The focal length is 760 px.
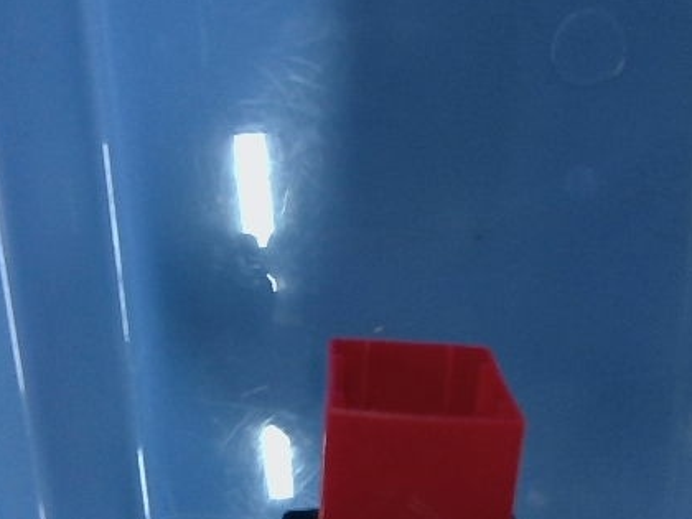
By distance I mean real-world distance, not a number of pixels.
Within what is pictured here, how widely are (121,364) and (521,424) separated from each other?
0.101 meters

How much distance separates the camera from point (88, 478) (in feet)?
0.569

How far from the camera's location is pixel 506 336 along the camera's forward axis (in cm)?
18.4

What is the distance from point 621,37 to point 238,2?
0.273 ft

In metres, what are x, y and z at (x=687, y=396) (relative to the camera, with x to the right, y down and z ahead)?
(0.084, 0.034, 0.189)

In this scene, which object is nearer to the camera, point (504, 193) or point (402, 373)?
point (402, 373)

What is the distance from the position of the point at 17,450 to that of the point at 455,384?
0.297 ft

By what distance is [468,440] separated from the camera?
0.123 m

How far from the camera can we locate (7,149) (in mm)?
146

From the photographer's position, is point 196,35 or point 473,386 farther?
point 196,35

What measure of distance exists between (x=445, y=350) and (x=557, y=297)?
5.0 centimetres

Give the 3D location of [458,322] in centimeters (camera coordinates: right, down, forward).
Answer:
(2.7, 1.5, 18.3)

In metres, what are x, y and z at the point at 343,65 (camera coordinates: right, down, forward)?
(-0.001, -0.042, 0.168)

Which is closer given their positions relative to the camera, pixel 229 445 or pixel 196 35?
pixel 196 35

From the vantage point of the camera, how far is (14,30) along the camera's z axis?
146 mm

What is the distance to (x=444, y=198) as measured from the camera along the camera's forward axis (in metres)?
0.176

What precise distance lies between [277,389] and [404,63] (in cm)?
8.2

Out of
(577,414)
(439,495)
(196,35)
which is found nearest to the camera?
(439,495)

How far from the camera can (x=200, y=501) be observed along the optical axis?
19.3 cm

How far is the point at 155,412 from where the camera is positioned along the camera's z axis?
0.187 metres

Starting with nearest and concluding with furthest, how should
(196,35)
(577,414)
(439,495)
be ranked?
(439,495) < (196,35) < (577,414)

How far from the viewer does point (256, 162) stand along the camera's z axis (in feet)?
0.567
